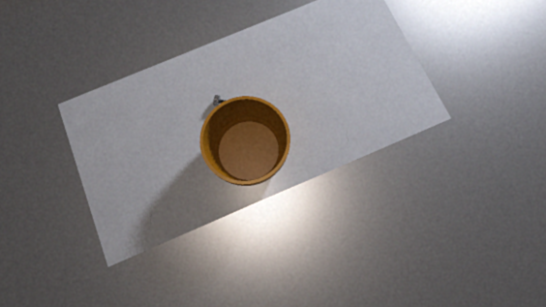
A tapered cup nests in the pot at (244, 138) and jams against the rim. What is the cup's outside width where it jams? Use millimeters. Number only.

130

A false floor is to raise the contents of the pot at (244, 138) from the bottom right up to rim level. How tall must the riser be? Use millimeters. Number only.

75

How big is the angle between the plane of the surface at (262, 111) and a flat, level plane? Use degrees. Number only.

79

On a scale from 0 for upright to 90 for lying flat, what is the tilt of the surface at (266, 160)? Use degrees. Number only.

90

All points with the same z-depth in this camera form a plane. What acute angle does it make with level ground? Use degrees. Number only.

13

